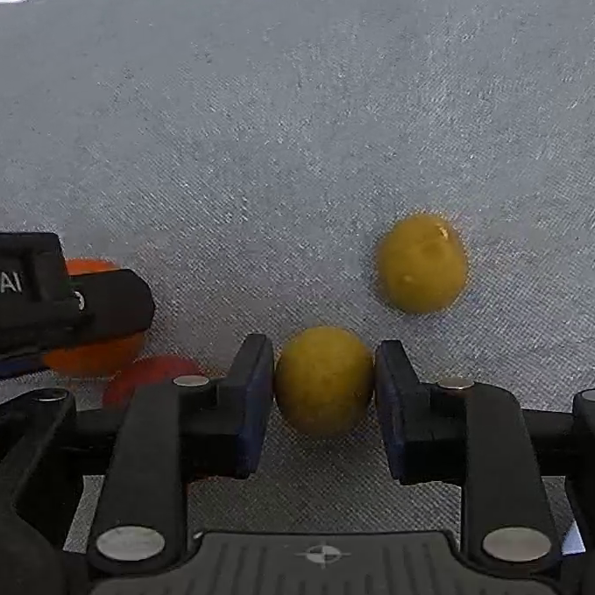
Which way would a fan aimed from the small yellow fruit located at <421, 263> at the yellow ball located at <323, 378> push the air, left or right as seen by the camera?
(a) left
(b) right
(a) left
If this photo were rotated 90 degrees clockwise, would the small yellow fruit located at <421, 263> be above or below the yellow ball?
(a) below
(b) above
(a) below
